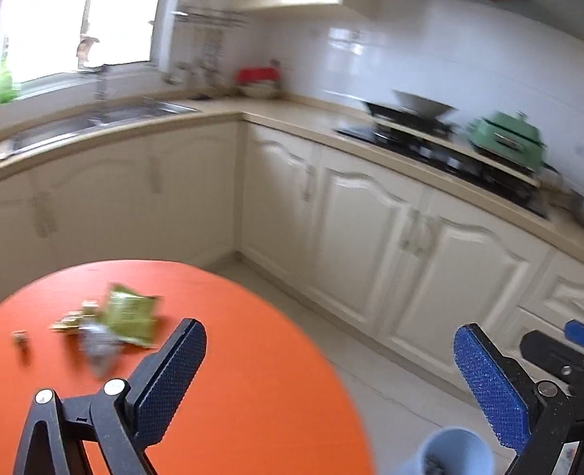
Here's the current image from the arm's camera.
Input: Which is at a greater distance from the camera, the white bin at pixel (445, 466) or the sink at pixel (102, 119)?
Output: the sink
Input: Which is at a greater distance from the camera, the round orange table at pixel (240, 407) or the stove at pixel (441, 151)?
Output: the stove
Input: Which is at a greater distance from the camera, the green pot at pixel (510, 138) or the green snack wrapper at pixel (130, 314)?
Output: the green pot
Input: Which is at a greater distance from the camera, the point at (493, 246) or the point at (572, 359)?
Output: the point at (493, 246)
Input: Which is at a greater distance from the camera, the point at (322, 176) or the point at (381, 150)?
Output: the point at (322, 176)
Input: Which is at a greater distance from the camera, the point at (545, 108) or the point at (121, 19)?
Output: the point at (121, 19)
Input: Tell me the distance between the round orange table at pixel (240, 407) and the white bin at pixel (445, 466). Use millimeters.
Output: about 895 mm
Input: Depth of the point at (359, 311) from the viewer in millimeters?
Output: about 1268 mm
